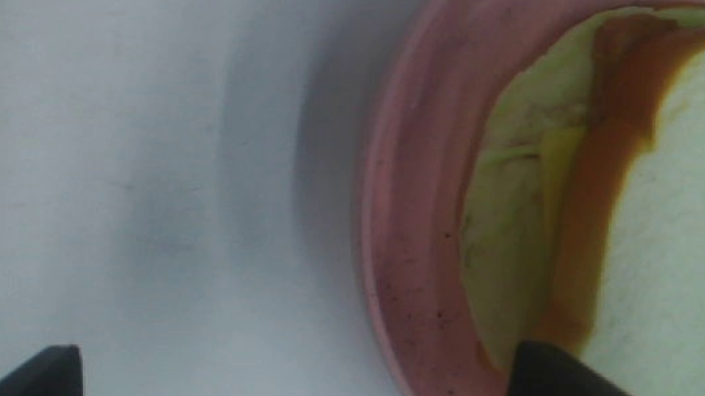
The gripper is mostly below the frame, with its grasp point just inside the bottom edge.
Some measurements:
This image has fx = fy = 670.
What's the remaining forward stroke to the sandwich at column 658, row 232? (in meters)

Approx. 0.07 meters.

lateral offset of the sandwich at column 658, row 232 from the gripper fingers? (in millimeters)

For the sandwich at column 658, row 232: 104 millimeters to the right.

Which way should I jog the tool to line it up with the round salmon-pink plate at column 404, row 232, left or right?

Hmm, right.

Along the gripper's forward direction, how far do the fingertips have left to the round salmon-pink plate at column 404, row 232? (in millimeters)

Close to 98 millimeters.

